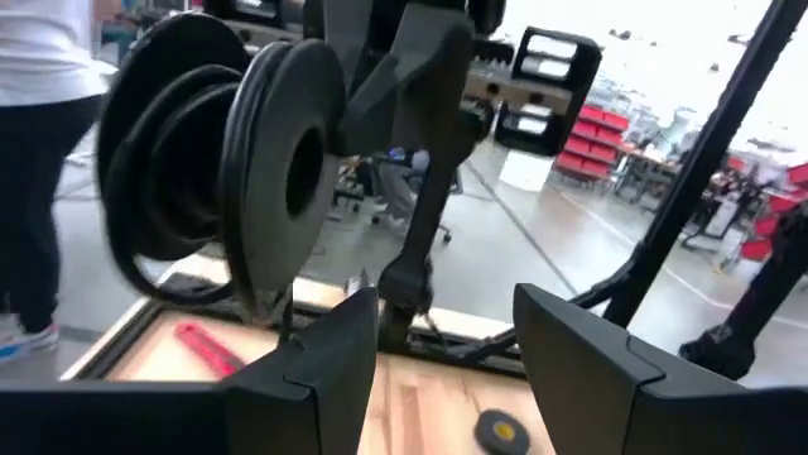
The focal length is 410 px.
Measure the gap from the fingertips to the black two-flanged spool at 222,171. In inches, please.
My estimate: 2.5 in.
